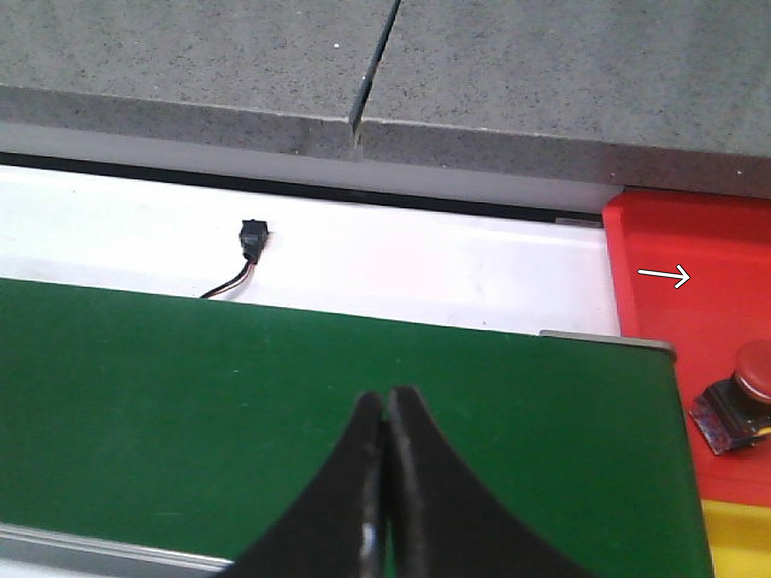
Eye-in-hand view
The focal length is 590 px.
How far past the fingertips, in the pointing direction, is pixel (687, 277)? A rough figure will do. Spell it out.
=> Three hundred fifty-four millimetres.
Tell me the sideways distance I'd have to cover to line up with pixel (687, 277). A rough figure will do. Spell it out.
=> Two hundred forty millimetres right.
